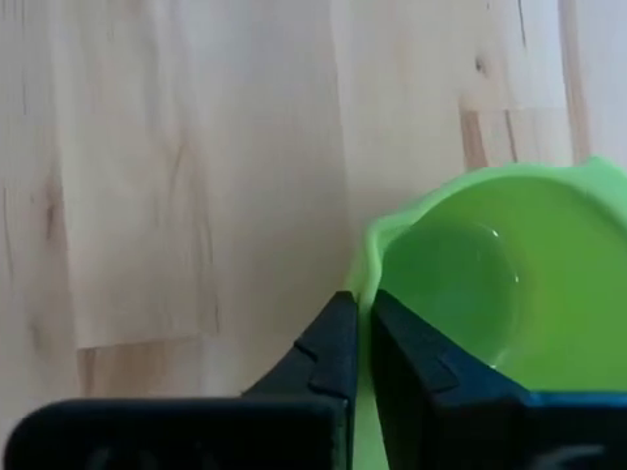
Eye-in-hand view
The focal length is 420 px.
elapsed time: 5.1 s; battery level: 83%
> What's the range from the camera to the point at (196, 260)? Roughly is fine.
It's about 0.14 meters away.
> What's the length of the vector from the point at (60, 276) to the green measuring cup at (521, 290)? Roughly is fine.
Roughly 0.15 meters in a straight line.
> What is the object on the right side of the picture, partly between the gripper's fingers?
A plastic bowl or cup
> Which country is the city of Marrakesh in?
Marrakesh is in Morocco.
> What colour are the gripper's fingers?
Black
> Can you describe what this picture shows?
A black gripper is holding the rim of a green plastic container over a light wooden surface.
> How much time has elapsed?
The elapsed time is 5.1 seconds.
